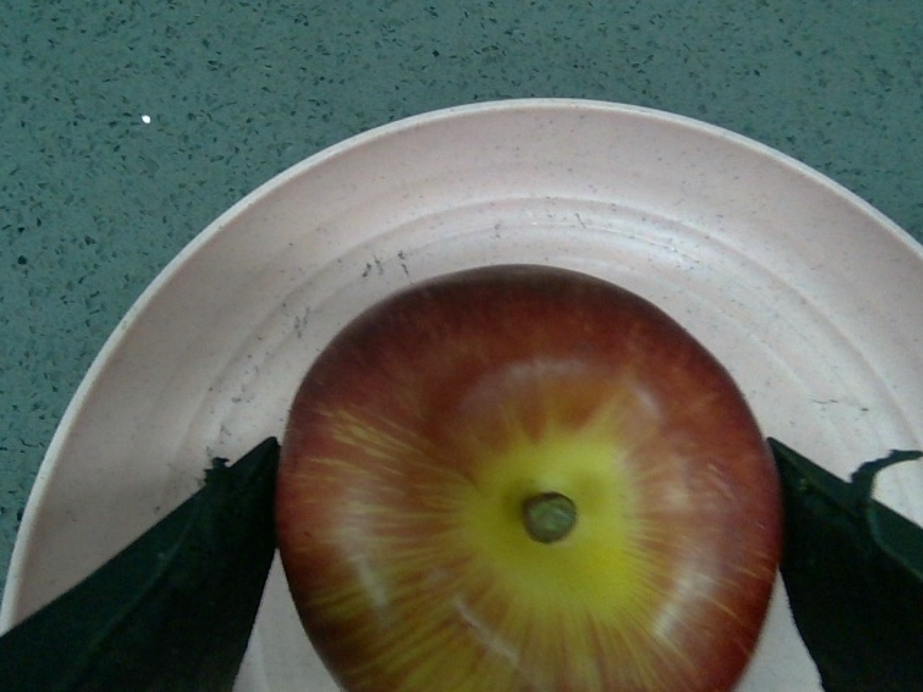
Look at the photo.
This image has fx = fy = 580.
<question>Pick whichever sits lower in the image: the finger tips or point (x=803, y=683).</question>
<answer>In the image, point (x=803, y=683) appears lower than the finger tips.</answer>
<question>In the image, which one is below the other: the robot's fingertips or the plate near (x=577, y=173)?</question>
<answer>In the image, the robot's fingertips are below the plate near (x=577, y=173).</answer>
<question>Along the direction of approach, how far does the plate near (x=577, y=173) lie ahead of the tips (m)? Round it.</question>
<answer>0.08 m.</answer>
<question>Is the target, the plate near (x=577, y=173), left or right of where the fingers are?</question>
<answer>Going by the photo, right.</answer>
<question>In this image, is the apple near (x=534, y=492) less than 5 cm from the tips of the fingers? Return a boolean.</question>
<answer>true</answer>
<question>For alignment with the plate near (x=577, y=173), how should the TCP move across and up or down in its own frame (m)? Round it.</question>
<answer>Shift 0.02 m right and 0.03 m up.</answer>
